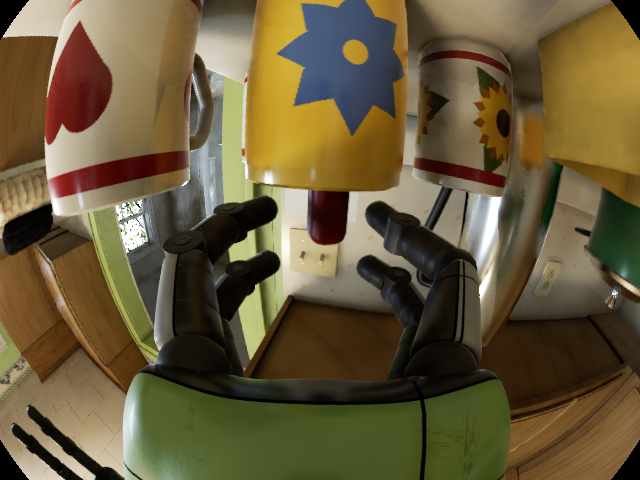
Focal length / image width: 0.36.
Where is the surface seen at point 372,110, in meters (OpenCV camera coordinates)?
(0.017, -0.042, 0.064)

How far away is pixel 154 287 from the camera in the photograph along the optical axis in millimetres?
2198

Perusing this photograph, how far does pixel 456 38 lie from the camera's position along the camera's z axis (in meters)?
0.08

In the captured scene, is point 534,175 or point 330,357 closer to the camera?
point 534,175

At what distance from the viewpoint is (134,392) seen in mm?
24

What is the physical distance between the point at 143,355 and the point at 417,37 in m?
2.00

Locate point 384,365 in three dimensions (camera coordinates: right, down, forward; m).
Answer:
(0.130, 0.254, 0.399)

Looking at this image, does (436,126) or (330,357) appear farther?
(330,357)

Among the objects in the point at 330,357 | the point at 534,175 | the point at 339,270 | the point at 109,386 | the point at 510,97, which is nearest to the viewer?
the point at 510,97

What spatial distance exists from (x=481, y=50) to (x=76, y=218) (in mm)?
1766

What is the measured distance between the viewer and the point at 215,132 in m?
3.36

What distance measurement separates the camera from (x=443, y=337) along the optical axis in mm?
45

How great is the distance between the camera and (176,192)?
8.506 feet

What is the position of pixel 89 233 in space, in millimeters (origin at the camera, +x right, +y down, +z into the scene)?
(-1298, -37, 808)

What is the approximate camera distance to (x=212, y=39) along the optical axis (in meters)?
0.10

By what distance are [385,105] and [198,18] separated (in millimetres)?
93

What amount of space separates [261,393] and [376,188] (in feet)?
0.23

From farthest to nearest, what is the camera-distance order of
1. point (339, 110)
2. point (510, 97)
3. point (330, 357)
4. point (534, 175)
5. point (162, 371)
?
point (330, 357)
point (534, 175)
point (510, 97)
point (339, 110)
point (162, 371)

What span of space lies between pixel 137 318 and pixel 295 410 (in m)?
1.58

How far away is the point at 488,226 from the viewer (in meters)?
0.19

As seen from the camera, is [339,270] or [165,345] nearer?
[165,345]

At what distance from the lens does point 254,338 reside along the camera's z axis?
2.252ft

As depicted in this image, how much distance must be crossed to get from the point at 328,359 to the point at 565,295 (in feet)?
2.54
